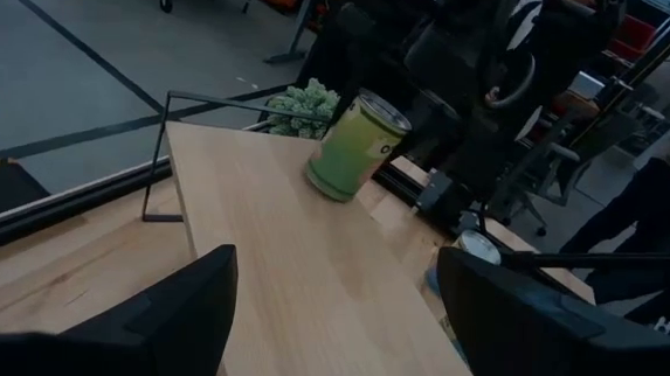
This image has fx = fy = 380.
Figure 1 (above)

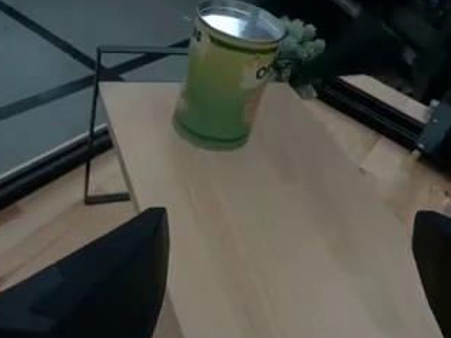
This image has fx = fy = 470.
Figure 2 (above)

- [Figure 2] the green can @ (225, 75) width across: 5.9 centimeters
